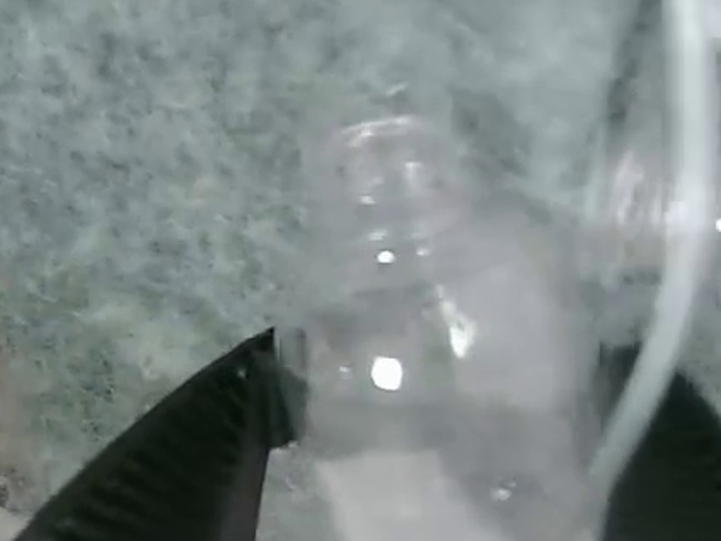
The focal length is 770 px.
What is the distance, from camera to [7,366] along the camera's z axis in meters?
0.161

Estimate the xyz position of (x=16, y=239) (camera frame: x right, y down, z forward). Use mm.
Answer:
(-63, -6, 142)

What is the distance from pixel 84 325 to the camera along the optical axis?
0.151 metres

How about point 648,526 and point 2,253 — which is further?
point 2,253

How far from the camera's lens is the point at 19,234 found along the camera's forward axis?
0.141 m

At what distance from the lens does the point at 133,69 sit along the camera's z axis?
0.118 m

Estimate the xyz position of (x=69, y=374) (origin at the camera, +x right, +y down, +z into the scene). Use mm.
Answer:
(-59, 21, 159)

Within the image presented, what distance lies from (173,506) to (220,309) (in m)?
0.053

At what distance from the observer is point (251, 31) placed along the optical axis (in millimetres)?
113

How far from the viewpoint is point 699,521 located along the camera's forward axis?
91mm

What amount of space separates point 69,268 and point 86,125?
0.031m

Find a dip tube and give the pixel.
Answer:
(691, 127)

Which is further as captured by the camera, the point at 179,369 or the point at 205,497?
the point at 179,369

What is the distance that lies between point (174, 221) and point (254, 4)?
4.2cm

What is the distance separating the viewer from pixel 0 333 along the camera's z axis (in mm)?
155

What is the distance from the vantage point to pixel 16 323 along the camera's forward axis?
6.03 inches

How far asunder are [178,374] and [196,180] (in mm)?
45
